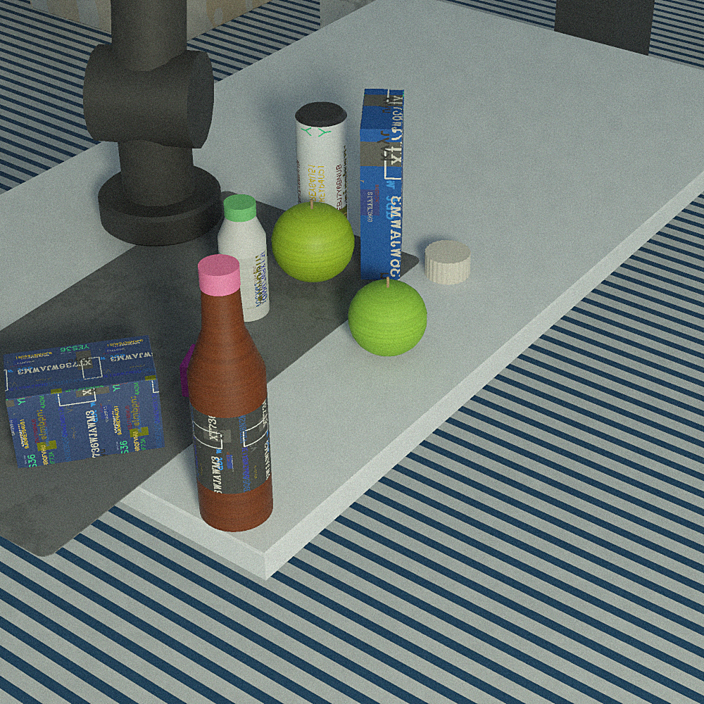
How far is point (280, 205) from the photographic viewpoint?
1573 mm

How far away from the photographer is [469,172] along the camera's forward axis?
1632 millimetres

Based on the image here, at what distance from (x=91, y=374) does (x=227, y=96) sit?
2.310 ft

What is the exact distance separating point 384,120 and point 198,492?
0.427m

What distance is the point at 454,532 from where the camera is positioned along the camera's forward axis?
2051mm

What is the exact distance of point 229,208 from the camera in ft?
4.347

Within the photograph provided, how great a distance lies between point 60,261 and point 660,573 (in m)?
0.967

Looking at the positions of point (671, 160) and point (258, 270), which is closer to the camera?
point (258, 270)

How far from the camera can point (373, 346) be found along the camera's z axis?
1.309 metres

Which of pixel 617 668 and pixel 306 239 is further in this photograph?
pixel 617 668

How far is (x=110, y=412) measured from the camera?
1195 millimetres

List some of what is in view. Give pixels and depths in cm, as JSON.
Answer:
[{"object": "cap", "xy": [447, 262], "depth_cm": 142.7}]

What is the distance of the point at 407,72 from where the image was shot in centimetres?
185.8

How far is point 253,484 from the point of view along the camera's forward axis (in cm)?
112.0

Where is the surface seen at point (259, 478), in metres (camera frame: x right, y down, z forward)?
(-0.072, 0.099, 1.122)

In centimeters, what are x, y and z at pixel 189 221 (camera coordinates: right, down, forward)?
(-17.0, -13.6, 149.3)

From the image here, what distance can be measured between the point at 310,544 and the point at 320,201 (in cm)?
69.4

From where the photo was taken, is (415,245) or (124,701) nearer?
(415,245)
